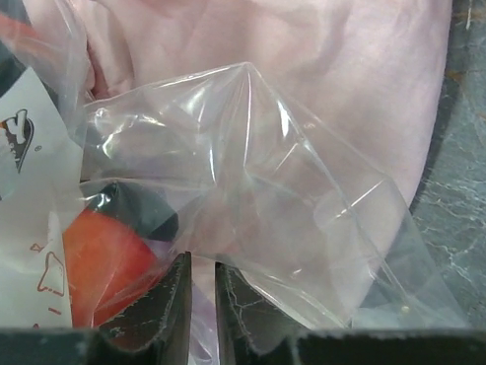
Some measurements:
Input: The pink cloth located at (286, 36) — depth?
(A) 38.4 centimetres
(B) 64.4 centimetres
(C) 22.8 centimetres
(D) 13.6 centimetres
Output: (D) 13.6 centimetres
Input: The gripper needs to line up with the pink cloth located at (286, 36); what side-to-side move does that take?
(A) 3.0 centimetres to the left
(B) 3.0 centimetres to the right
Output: (B) 3.0 centimetres to the right
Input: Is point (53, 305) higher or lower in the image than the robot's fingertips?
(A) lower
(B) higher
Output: (A) lower
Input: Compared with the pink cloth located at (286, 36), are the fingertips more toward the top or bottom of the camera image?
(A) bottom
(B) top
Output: (A) bottom
